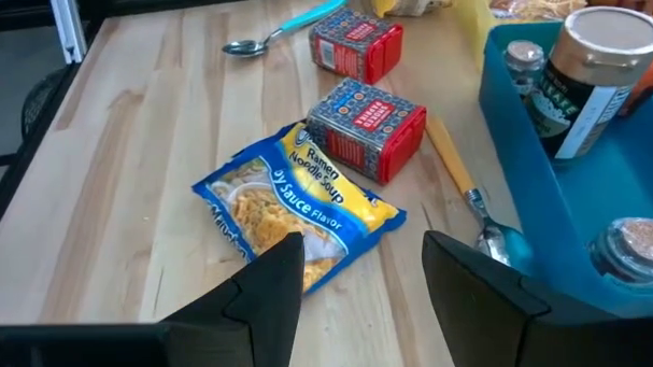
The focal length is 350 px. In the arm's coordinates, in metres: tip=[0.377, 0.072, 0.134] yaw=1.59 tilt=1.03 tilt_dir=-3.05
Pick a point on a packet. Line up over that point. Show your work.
Packet: pixel (279, 193)
Spot straight below the gripper: (381, 360)
Error right in the image ≈ -0.068 m
Error up in the image ≈ 0.110 m
Image right, in the arm's axes = (cos(yaw), sin(yaw)) = (cos(1.59), sin(1.59)) = (-0.019, 1.000)
Image up, in the arm's axes = (-sin(yaw), cos(yaw)) = (-1.000, -0.019)
Move = error right × image right + error up × image up = -0.068 × (-0.019, 1.000) + 0.110 × (-1.000, -0.019) = (-0.109, -0.070) m
Goal = tip + move = (0.377, 0.072) + (-0.109, -0.070) = (0.268, 0.002) m
Length of the move = √((-0.109)² + (-0.070)²) = 0.130 m
Lined up already (within 0.02 m)? 0.130 ≥ 0.02, so no
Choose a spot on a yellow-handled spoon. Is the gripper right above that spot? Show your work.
Yellow-handled spoon: pixel (501, 241)
Spot straight below the gripper: (381, 360)
Error right in the image ≈ 0.093 m
Error up in the image ≈ 0.075 m
Image right, in the arm's axes = (cos(yaw), sin(yaw)) = (cos(1.59), sin(1.59)) = (-0.019, 1.000)
Image up, in the arm's axes = (-sin(yaw), cos(yaw)) = (-1.000, -0.019)
Move = error right × image right + error up × image up = 0.093 × (-0.019, 1.000) + 0.075 × (-1.000, -0.019) = (-0.077, 0.092) m
Goal = tip + move = (0.377, 0.072) + (-0.077, 0.092) = (0.300, 0.164) m
Length of the move = √((-0.077)² + 0.092²) = 0.120 m
Lined up (within 0.02 m)? 0.120 ≥ 0.02, so no
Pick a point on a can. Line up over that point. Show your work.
Can: pixel (611, 39)
Spot straight below the gripper: (381, 360)
Error right in the image ≈ 0.161 m
Error up in the image ≈ 0.161 m
Image right, in the arm's axes = (cos(yaw), sin(yaw)) = (cos(1.59), sin(1.59)) = (-0.019, 1.000)
Image up, in the arm's axes = (-sin(yaw), cos(yaw)) = (-1.000, -0.019)
Move = error right × image right + error up × image up = 0.161 × (-0.019, 1.000) + 0.161 × (-1.000, -0.019) = (-0.164, 0.158) m
Goal = tip + move = (0.377, 0.072) + (-0.164, 0.158) = (0.213, 0.230) m
Length of the move = √((-0.164)² + 0.158²) = 0.228 m
Lined up already (within 0.02 m)? 0.228 ≥ 0.02, so no
